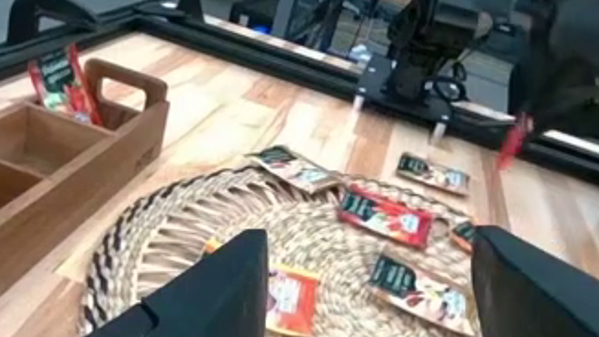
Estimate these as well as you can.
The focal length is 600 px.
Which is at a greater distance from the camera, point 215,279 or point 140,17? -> point 140,17
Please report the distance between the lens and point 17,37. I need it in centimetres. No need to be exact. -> 65 cm
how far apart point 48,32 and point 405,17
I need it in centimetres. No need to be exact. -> 40 cm
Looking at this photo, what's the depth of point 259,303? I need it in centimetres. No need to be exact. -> 10 cm
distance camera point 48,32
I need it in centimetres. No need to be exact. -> 63 cm
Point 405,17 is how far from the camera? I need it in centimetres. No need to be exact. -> 69 cm
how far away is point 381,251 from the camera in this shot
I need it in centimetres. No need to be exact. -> 44 cm
